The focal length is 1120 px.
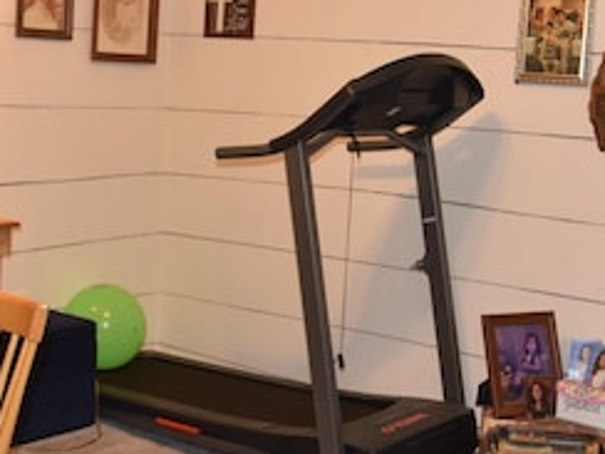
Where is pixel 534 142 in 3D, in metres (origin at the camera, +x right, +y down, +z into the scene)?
(0.85, -0.31, 4.14)

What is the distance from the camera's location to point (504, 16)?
4.17 metres

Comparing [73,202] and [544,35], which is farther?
[73,202]

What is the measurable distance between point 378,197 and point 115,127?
4.12ft

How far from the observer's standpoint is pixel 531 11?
13.4 feet

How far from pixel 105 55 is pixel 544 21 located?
6.22 feet

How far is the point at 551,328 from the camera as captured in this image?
403 cm

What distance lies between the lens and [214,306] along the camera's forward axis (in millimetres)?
5126

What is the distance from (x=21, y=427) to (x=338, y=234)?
4.94ft

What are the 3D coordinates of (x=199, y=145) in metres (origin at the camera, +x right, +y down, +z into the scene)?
(-0.47, -0.38, 5.11)

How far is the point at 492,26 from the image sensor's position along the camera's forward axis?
420cm

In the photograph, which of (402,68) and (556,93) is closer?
(402,68)

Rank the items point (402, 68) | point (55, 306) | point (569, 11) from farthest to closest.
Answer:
1. point (55, 306)
2. point (569, 11)
3. point (402, 68)

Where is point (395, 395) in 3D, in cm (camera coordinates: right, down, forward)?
(37, 67, 452)

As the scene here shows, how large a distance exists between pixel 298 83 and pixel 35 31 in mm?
1113

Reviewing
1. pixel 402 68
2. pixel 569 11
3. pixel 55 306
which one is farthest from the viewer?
pixel 55 306

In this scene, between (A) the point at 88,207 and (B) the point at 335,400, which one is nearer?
(B) the point at 335,400

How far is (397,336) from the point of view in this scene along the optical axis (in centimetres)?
455

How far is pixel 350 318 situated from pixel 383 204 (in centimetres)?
50

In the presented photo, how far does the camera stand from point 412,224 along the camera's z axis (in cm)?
448

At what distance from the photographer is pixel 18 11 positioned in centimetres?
441

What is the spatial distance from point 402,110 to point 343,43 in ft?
3.11

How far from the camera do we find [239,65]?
4940 millimetres
